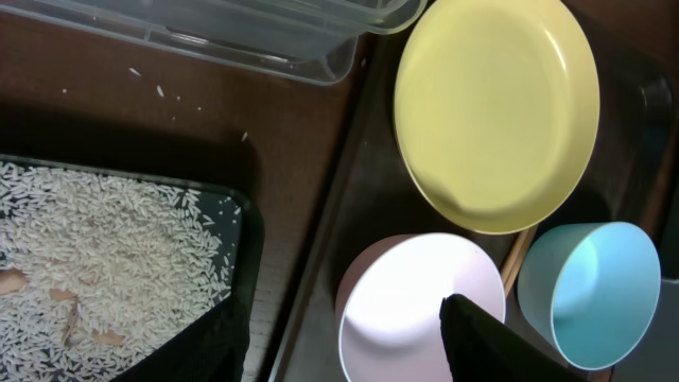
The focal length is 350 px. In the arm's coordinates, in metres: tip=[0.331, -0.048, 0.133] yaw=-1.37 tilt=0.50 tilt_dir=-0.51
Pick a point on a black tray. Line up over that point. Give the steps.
Black tray: pixel (378, 208)
Going straight down, the gripper lands at: (269, 224)
Offset right in the image ≈ 0.076 m
Offset up in the image ≈ 0.009 m
Image right, in the arm's axes = (cos(yaw), sin(yaw)) = (cos(-1.37), sin(-1.37)) = (0.199, -0.980)
Image up, in the arm's axes = (-sin(yaw), cos(yaw)) = (0.980, 0.199)
Move = offset right × image right + offset up × image up = 0.076 × (0.199, -0.980) + 0.009 × (0.980, 0.199) = (0.024, -0.073) m
Goal = tip + move = (0.331, -0.048) + (0.024, -0.073) = (0.355, -0.121) m
Distance to move = √(0.024² + (-0.073)²) = 0.077 m
Lined up already (within 0.02 m)? 0.077 ≥ 0.02, so no
